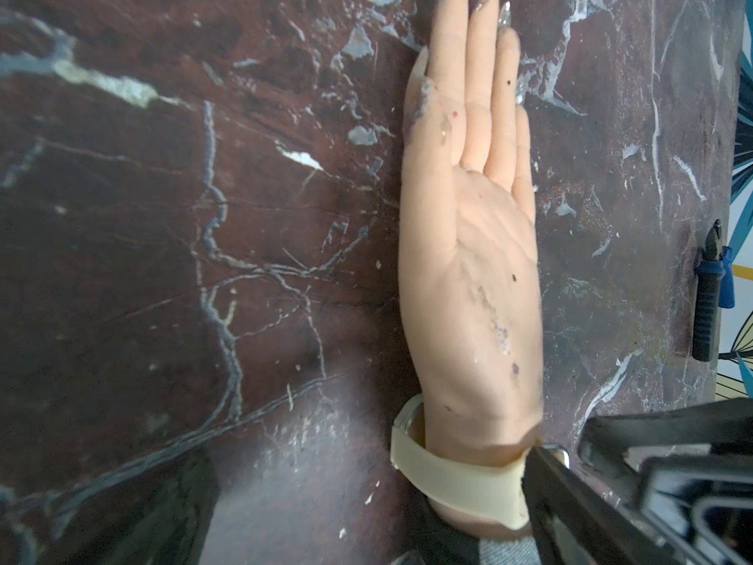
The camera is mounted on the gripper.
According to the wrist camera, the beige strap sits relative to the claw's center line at 1.0 in down.
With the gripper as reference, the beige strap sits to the right.
